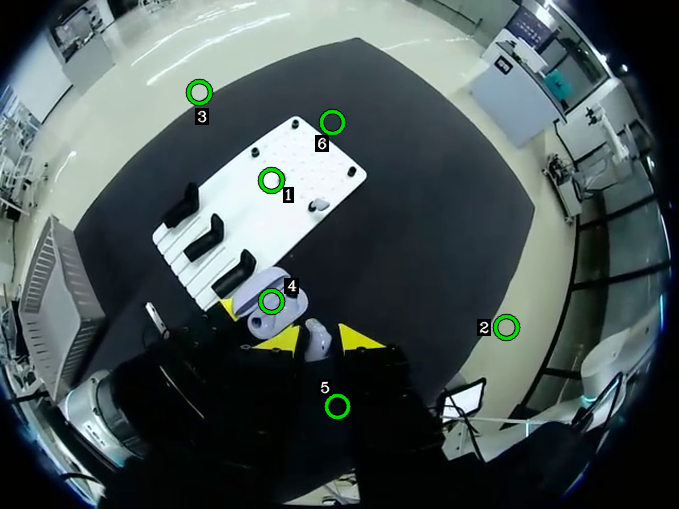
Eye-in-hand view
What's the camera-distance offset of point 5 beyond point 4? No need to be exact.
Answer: 10 cm.
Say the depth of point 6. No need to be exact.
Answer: 33 cm.
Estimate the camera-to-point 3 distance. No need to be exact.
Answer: 32 cm.
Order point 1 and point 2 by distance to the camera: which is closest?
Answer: Point 1.
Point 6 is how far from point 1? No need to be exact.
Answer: 15 cm.
